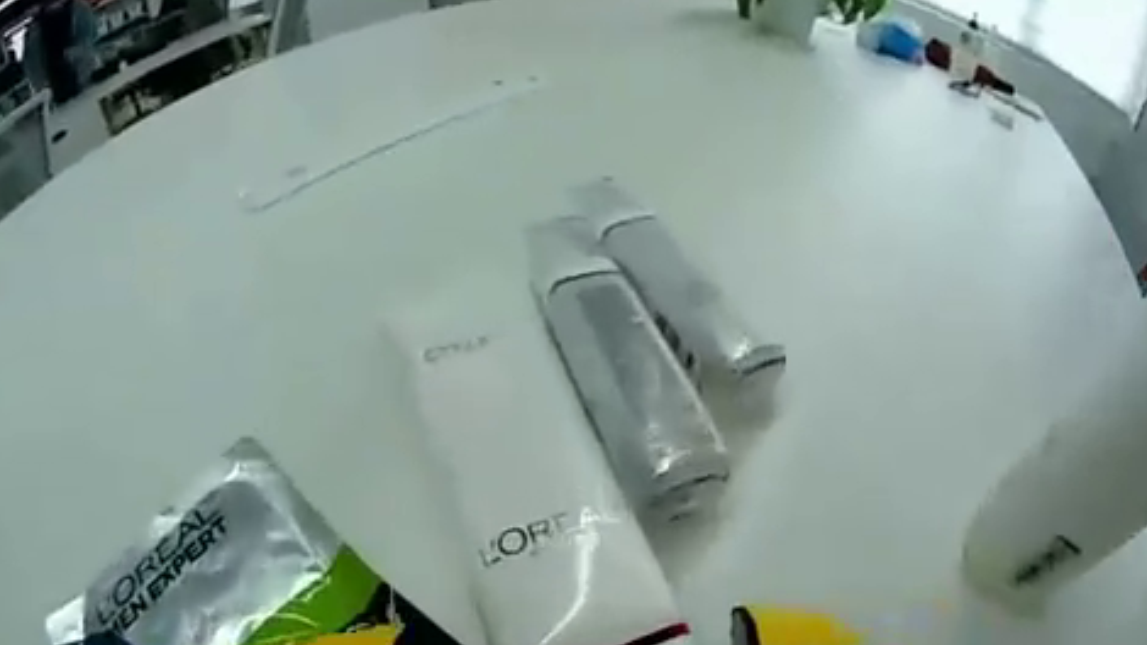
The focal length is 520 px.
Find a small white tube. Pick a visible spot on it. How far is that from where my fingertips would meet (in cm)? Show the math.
Where the fingertips would meet: pixel (553, 579), depth ≈ 12.4 cm
Small white tube: pixel (586, 629), depth ≈ 10.1 cm
Ahead = object depth - fingertip depth = 10.1 - 12.4 = -2.3 cm
Right of the fingertips ≈ 0.8 cm
Down from the fingertips ≈ 0.2 cm
Total distance = √(ahead² + right² + down²) = √((-2.3)² + 0.8² + 0.2²) = 2.4 cm
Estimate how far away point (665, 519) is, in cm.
14.4
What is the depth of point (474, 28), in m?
0.614
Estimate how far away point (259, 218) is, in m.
0.267
